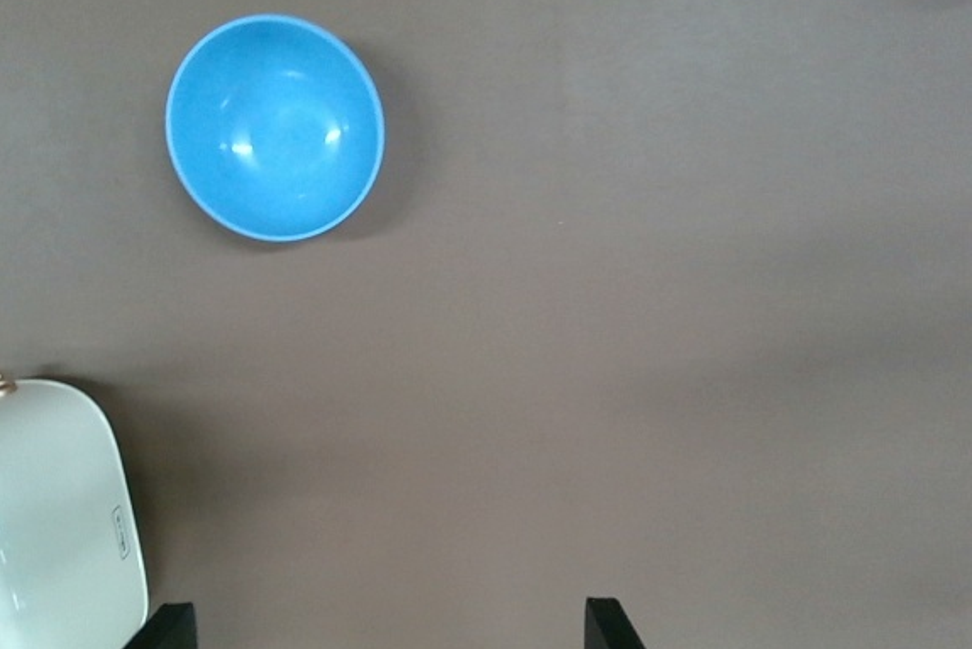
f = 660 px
In the frame, is the toaster to the right or to the left of the blue bowl at [275, 126]?
left
With the toaster as the fixed target, is the blue bowl at [275, 126] moved down or up in the image?
down
Is the blue bowl at [275, 126] too wide to fit in a gripper that opens to 27 cm? Return a boolean.
false
